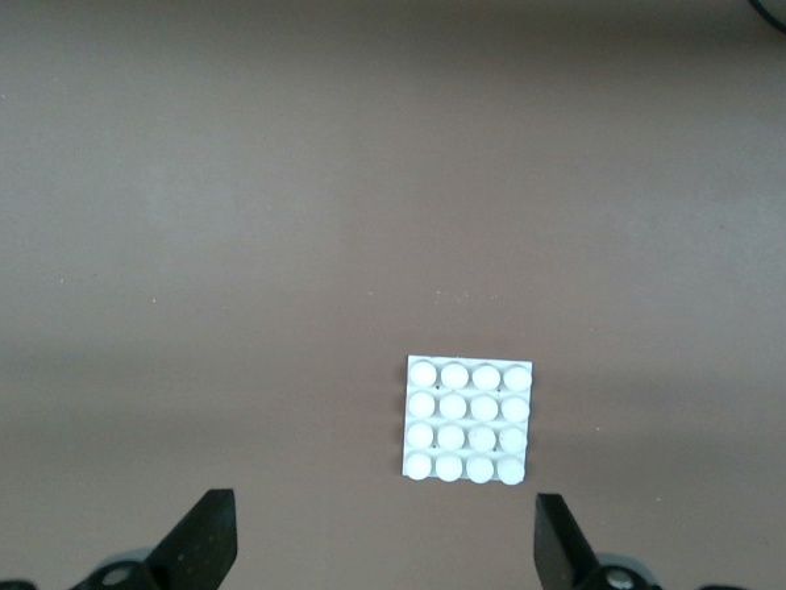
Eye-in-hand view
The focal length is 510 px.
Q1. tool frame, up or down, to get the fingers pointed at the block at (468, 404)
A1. down

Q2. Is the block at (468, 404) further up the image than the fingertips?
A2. yes

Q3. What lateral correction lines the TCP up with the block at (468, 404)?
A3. right: 0.060 metres

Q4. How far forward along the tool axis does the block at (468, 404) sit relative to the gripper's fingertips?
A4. 0.353 metres

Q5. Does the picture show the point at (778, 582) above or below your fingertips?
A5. below

